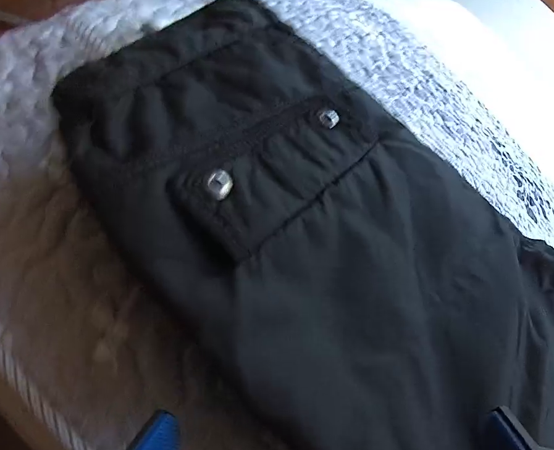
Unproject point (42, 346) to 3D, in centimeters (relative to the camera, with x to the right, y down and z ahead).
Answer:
(-10.4, 4.6, 13.5)

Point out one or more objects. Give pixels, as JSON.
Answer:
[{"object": "black pants", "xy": [331, 265]}]

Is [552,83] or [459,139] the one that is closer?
[459,139]

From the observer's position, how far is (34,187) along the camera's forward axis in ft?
0.567

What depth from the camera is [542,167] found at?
650 mm

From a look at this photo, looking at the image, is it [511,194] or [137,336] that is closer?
[137,336]

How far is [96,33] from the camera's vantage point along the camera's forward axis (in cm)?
24.7

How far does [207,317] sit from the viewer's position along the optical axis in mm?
127

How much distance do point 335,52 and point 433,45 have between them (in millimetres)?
465

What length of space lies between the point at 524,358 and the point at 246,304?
172mm

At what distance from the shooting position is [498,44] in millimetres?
1188

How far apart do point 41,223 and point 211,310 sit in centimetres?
10.9

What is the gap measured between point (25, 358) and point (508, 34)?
2256mm

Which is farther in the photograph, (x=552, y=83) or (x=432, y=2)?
(x=552, y=83)

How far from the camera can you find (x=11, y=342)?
13.0 cm

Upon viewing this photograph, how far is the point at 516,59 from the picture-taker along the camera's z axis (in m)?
1.246

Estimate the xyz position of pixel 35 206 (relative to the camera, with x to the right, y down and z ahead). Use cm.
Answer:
(-12.6, -1.6, 16.9)

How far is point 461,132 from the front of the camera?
456mm
